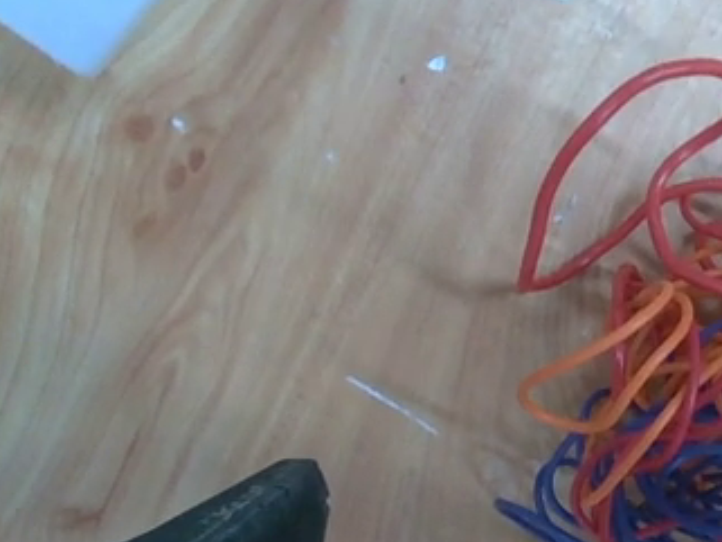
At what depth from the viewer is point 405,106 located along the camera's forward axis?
20.4cm

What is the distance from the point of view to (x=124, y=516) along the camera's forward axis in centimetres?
21.0

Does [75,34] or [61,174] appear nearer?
[75,34]

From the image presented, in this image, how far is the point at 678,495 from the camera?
0.177 meters

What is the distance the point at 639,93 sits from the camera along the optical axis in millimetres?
206

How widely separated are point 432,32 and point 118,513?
117 millimetres

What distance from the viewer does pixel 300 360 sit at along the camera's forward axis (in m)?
0.209

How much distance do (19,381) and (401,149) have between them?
0.285ft

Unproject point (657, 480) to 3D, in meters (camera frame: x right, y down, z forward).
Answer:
(0.056, 0.040, 0.177)

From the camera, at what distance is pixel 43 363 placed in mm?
206

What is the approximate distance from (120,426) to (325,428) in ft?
0.131

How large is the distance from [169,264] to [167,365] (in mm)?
20

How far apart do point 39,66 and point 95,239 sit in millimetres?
32

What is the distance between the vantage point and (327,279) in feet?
0.680

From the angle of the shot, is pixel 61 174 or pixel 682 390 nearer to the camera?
pixel 682 390

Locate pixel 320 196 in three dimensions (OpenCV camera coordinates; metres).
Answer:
(-0.007, -0.015, 0.205)

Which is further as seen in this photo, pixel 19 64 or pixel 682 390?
pixel 19 64

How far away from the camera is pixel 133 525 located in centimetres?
21.0

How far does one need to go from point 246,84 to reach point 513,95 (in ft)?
0.173

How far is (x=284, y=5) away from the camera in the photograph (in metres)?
0.201

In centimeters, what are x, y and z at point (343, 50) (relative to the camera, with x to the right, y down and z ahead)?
(-0.2, -4.3, 20.3)
